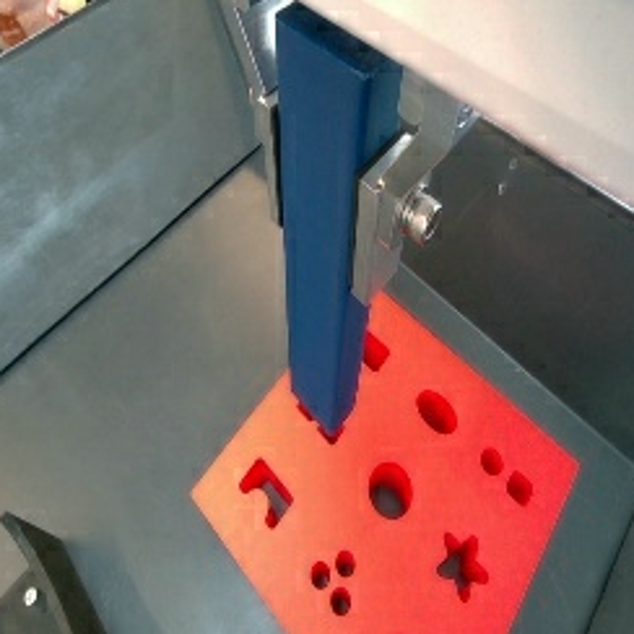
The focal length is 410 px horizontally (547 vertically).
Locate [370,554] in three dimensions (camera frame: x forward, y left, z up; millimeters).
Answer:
(308, -41, -136)

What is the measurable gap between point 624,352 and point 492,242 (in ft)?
0.435

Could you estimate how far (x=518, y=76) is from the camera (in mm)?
66

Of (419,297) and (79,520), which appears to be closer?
(79,520)

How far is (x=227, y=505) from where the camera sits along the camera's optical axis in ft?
1.068

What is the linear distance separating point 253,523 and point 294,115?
0.265 meters

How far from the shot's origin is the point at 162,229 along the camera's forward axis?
51.9 cm

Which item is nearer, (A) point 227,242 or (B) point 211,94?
(A) point 227,242

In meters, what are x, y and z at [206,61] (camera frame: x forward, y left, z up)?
(0.544, 0.149, 0.260)

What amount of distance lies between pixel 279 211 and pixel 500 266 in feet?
1.070

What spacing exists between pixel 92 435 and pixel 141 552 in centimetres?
11.0

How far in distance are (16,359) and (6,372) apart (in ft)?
0.046

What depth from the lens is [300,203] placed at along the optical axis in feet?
0.449

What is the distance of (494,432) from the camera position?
1.137 ft

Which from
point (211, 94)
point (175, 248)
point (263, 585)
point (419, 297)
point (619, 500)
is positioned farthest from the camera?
point (211, 94)

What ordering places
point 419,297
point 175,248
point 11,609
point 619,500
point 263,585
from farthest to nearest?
point 175,248, point 419,297, point 619,500, point 11,609, point 263,585

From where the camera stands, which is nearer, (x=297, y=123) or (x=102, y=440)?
(x=297, y=123)

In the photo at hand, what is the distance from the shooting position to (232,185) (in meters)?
0.552

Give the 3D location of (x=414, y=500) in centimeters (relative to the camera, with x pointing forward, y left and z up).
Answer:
(32.4, -7.8, -11.0)

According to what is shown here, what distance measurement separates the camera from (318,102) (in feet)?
0.362

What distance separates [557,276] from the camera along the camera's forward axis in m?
0.373

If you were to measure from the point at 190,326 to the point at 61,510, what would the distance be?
0.603 feet

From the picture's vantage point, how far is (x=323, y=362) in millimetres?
176
